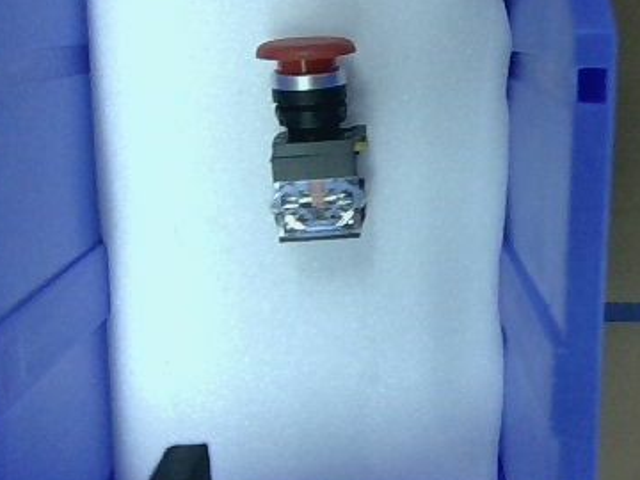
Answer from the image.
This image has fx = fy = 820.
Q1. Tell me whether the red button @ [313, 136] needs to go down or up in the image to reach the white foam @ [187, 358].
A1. down

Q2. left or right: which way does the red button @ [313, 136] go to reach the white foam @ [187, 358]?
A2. left

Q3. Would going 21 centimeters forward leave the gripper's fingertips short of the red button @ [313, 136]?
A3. no

